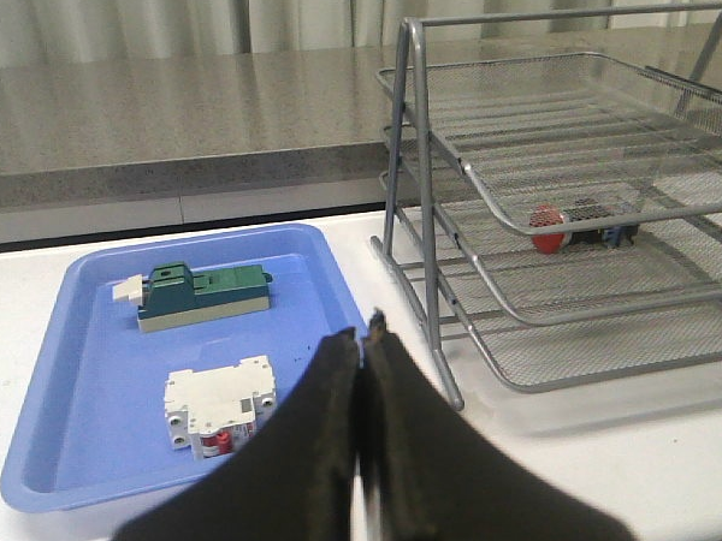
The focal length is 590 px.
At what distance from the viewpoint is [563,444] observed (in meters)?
0.433

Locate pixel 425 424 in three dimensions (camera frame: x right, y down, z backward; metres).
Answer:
(0.009, 0.021, -0.082)

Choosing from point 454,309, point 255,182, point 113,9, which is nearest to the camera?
point 454,309

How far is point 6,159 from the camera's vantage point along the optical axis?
0.691 metres

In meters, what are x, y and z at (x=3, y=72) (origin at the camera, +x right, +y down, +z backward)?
(-0.670, -0.371, -1.091)

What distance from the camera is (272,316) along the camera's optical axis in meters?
0.569

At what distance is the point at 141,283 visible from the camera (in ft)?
1.794

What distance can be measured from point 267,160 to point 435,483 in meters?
0.662

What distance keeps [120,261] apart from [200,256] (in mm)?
80

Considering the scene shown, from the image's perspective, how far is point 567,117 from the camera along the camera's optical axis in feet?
1.905

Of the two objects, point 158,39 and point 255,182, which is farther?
point 158,39

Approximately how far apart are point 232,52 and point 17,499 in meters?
0.998

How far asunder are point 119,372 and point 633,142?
0.488 metres

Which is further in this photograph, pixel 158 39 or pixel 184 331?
pixel 158 39

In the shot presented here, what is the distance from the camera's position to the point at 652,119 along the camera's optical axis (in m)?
0.564

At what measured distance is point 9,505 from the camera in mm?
361

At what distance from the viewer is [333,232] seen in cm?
71.7

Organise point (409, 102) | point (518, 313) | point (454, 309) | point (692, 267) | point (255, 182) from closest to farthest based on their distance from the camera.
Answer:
point (518, 313) → point (454, 309) → point (409, 102) → point (692, 267) → point (255, 182)

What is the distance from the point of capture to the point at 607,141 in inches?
20.64

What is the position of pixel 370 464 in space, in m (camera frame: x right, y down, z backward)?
(0.001, 0.032, -0.100)

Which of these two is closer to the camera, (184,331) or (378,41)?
(184,331)

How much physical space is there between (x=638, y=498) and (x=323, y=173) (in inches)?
19.06

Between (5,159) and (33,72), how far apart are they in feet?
1.602
